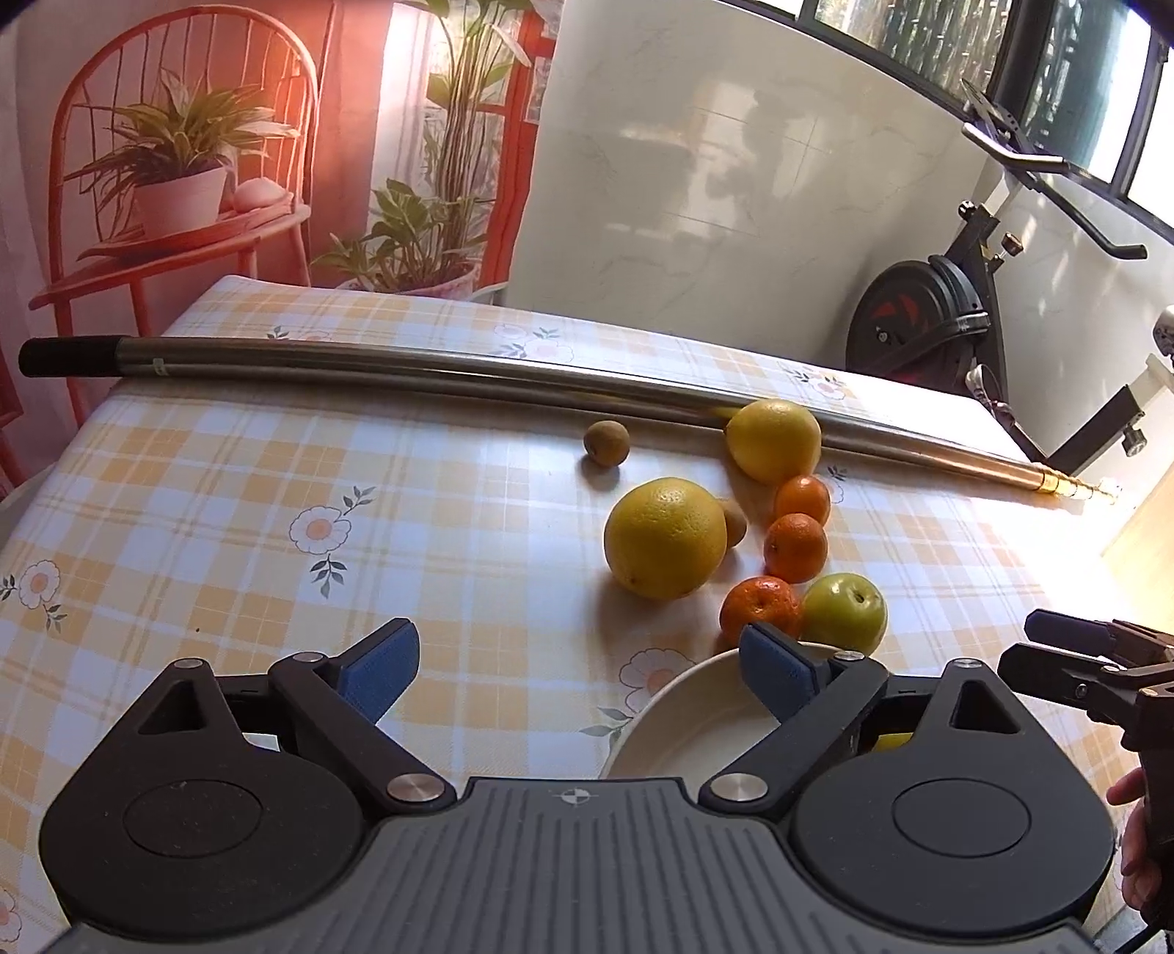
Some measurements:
Input: Would the large yellow citrus at (666, 538) have to move rightward in the image to sit directly above or below the metal pole at (367, 364)?
Output: No
Input: From the camera's view, does putting your hand on the left side of the large yellow citrus at (666, 538) and pushing move the large yellow citrus at (666, 538) toward the metal pole at (367, 364)?
Output: No
Input: If the items were numbered upward starting from the bottom of the picture, which of the metal pole at (367, 364) or the large yellow citrus at (666, 538) gets the smaller number?
Output: The large yellow citrus
